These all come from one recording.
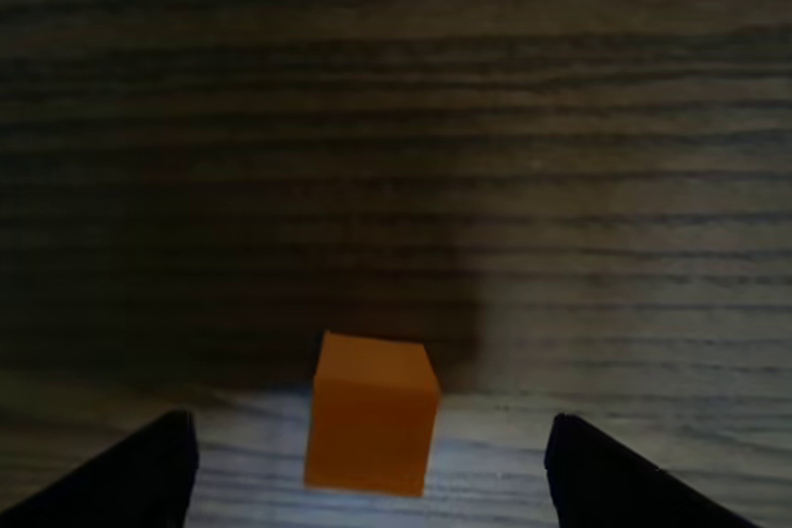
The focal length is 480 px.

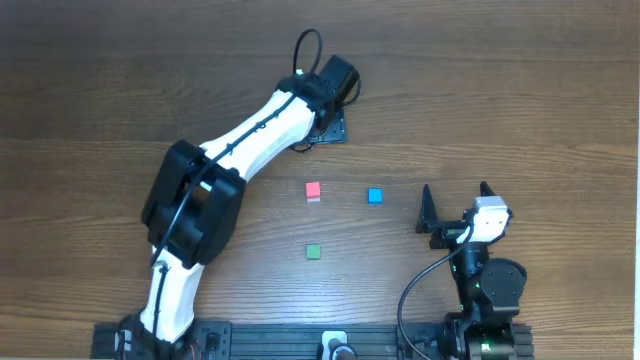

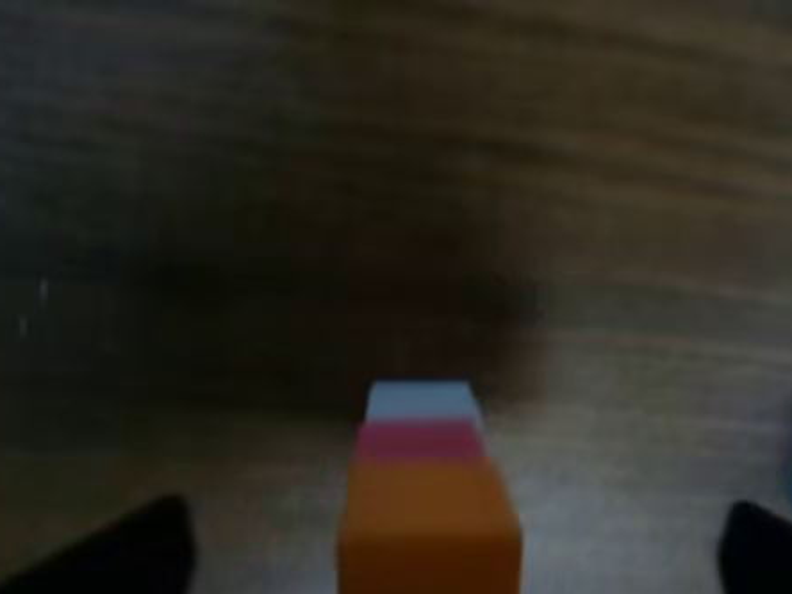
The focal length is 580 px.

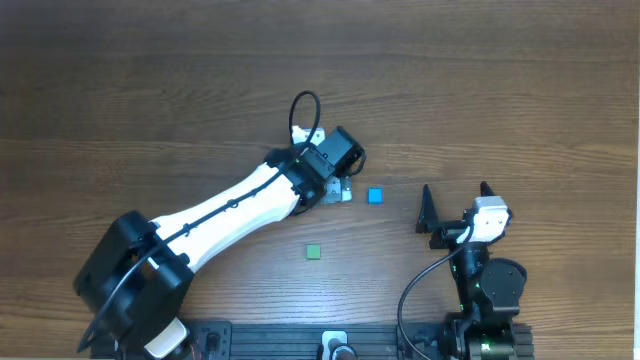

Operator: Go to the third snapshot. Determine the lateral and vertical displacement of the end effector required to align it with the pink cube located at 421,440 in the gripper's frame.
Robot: Depth aside, aligning with the pink cube located at 421,440 needs a move of 0.007m left and 0.003m up.
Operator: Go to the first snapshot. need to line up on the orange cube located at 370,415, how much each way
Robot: To center the orange cube located at 370,415 on the tool axis, the gripper moves 0.000m right and 0.002m up.
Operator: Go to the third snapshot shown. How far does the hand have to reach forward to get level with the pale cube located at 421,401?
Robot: Measured along the approach axis, the fingertips are short of the pale cube located at 421,401 by 0.045m.
